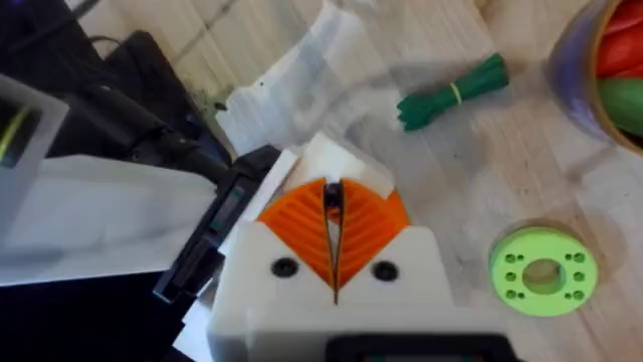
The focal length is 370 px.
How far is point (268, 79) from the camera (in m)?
0.378
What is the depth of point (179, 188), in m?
0.181
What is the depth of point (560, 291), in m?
0.341
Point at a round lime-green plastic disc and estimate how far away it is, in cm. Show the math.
Position in the image: (548, 298)
Edge pixels: (544, 227), (544, 316)
Size in the image = 316 - 227 = 89 px
True size ≈ 8.7 cm
Depth = focal length · true size / size in the image = 370 · 8.7 / 89 = 36.2 cm
